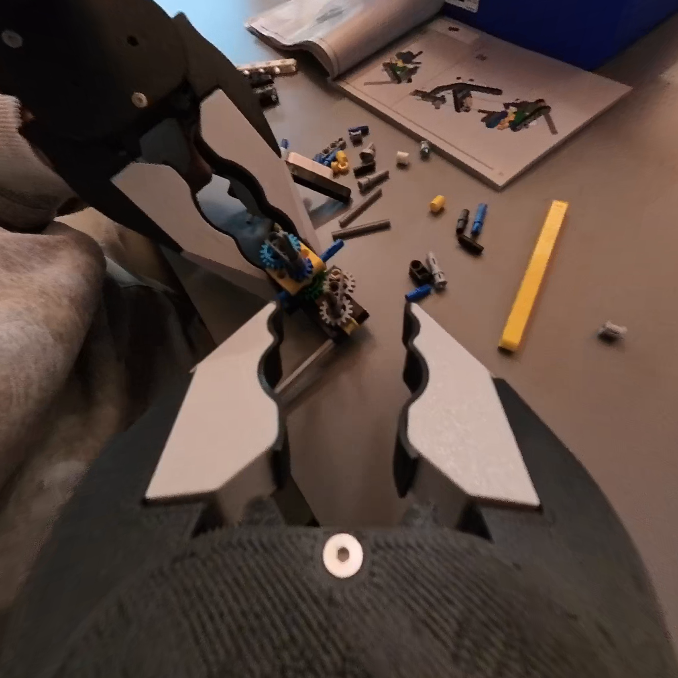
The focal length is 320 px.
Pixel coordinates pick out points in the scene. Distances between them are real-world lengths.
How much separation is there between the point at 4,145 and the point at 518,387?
12.07 inches

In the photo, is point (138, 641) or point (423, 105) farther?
point (423, 105)

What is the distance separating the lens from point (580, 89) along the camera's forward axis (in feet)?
0.737

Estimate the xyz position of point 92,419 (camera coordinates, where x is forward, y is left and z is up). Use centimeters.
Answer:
(18.6, 13.9, -4.5)

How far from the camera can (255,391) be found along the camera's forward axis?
0.282 ft

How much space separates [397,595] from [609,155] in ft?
0.902

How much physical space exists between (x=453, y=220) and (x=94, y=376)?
0.786 feet

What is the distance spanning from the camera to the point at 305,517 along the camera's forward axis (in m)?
0.156

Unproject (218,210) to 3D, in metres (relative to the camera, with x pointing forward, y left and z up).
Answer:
(0.247, 0.091, 0.098)

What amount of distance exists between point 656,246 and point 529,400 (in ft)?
0.381

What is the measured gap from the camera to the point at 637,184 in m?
0.189

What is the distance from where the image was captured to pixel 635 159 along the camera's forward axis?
7.74 inches

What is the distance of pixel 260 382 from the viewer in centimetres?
8.9

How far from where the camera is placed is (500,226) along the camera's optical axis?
7.71 inches

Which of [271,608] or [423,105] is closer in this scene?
[271,608]

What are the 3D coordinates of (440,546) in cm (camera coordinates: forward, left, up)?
(5.1, -1.6, -3.3)

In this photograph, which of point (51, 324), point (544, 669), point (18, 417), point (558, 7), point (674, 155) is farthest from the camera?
point (558, 7)

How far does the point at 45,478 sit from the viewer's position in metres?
0.156

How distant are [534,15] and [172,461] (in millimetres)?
364

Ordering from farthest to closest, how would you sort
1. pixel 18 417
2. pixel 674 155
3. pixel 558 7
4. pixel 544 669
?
1. pixel 558 7
2. pixel 674 155
3. pixel 18 417
4. pixel 544 669

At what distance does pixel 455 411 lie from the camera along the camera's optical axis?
0.262ft

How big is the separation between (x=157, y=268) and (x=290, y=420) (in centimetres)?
18.9
